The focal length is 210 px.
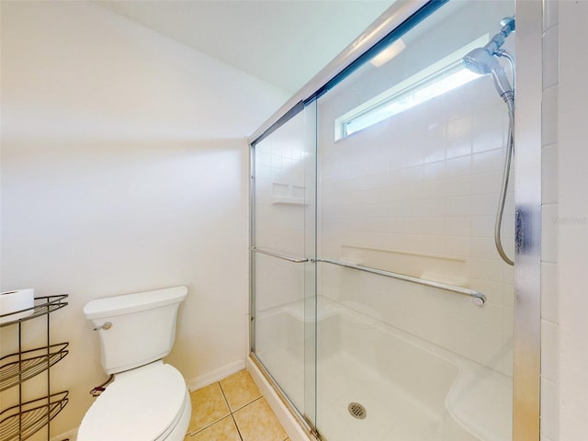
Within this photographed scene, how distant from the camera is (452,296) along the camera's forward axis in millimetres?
1085

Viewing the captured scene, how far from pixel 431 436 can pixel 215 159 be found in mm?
1951

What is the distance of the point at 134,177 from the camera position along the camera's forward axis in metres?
1.23

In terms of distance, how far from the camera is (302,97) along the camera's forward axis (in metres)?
1.14

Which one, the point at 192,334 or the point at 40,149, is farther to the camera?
the point at 192,334

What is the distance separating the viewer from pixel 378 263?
4.76 feet

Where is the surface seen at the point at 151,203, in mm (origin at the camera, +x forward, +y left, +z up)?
(1278, 858, 102)

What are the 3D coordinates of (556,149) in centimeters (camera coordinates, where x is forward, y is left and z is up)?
(39, -48, 13)

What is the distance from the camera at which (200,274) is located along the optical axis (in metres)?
1.44

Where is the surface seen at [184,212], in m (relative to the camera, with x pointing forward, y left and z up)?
(1.38, 0.71, 0.05)

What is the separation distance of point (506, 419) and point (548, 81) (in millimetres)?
1131

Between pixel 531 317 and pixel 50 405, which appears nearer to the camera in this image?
pixel 531 317

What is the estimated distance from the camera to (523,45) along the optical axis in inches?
16.7

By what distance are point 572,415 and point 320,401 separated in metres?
1.12

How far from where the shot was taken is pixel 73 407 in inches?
43.0

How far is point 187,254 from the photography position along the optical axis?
4.57 ft

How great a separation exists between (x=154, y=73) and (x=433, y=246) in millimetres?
1917

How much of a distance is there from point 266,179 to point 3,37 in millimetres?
1387

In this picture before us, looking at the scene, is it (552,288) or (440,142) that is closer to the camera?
(552,288)

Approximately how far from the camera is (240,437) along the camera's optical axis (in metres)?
1.10

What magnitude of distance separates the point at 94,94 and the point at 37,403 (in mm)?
1555
